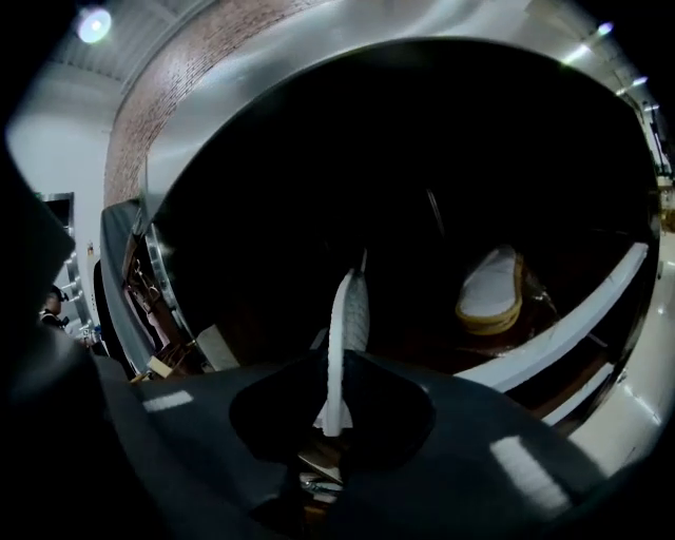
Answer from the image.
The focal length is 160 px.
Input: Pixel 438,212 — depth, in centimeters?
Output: 38.1 centimeters
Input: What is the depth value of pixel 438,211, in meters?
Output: 0.379 meters
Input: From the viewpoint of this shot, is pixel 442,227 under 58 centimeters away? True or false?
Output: True
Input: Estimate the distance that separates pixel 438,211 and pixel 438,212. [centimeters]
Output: 0.3 centimeters
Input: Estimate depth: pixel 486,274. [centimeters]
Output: 17.2 centimeters
